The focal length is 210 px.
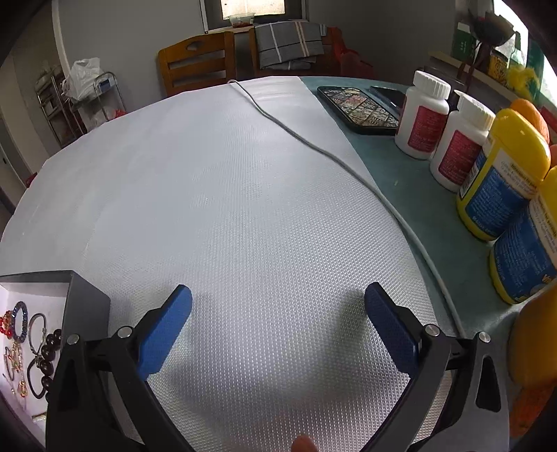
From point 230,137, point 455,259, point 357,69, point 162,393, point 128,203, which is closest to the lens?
point 162,393

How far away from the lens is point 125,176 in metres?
0.20

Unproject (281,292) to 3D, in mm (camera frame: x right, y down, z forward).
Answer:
(3, 37, 119)

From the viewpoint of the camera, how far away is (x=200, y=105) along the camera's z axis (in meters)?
0.30

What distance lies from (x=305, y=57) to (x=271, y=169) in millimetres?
899

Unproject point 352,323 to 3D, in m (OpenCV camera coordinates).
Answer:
(0.042, 0.053, 0.105)

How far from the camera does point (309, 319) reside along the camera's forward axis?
10.8cm

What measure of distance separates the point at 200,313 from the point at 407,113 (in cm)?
25.0

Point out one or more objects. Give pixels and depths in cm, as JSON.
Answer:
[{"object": "phone", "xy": [362, 108], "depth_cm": 24.3}]

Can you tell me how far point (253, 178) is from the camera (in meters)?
0.18

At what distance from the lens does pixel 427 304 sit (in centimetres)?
10.4

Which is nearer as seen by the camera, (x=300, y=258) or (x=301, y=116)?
(x=300, y=258)

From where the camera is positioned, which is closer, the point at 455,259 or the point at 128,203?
the point at 455,259

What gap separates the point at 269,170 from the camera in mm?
182

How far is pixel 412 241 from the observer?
0.13 metres

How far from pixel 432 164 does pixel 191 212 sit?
23.0 cm

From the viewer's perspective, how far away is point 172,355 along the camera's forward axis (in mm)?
97

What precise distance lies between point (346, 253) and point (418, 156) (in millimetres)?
151
